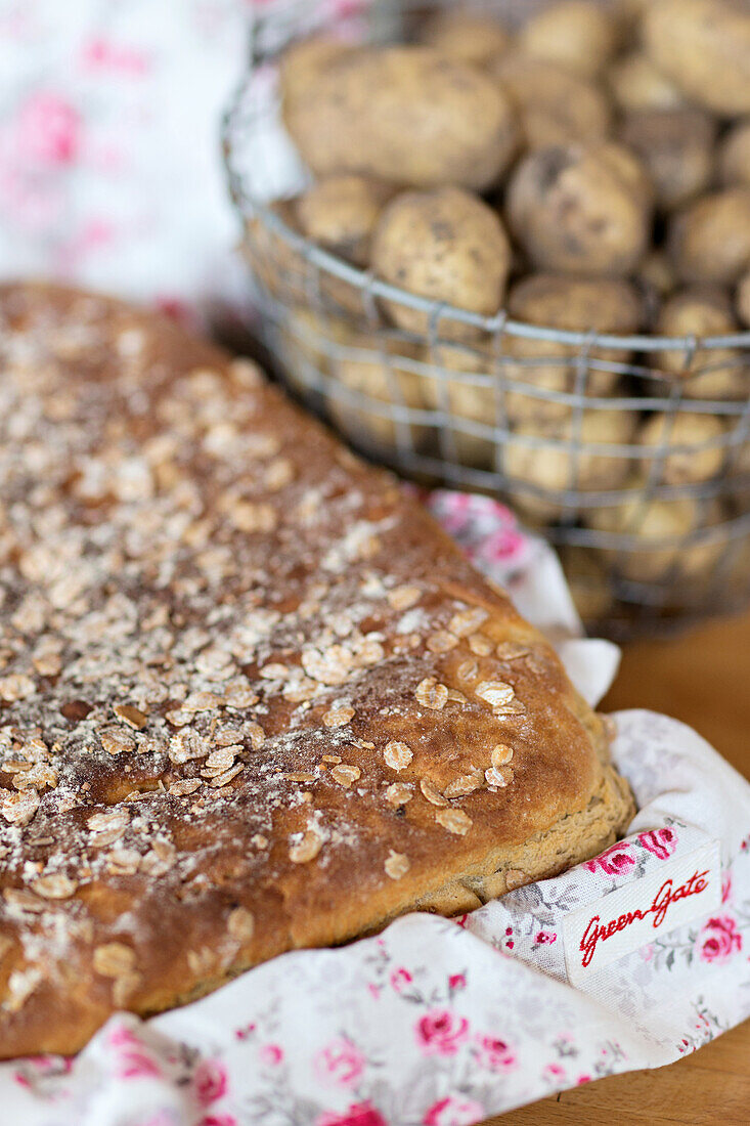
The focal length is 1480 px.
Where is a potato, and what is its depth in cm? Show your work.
Position in the image: (403, 121)
Edges: (283, 107), (516, 132)
Size in the image = sqrt((516 - 283)^2 + (132 - 107)^2) = 234 px
Actual size ≈ 8.4 cm
Depth = focal length * actual size / size in the image = 1480 * 8.4 / 234 = 53.1 cm
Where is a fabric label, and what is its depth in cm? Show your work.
Position in the image: (641, 911)
Edges: (566, 958), (719, 863)
Size in the image = sqrt((719 - 566)^2 + (958 - 863)^2) = 180 px
Actual size ≈ 5.2 cm
Depth = focal length * actual size / size in the image = 1480 * 5.2 / 180 = 42.8 cm
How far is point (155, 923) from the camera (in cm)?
39.7
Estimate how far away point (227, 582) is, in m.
0.49
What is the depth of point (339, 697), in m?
0.45
